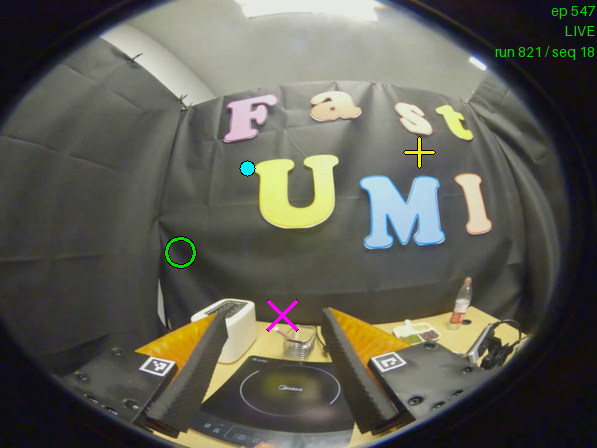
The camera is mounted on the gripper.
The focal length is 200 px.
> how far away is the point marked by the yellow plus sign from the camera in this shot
About 0.771m
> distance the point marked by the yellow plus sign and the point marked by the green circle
About 1.260m
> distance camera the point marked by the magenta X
About 0.732m
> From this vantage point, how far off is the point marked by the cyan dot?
About 0.847m
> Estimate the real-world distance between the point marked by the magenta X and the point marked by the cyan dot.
About 0.743m
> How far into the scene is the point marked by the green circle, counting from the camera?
About 0.795m
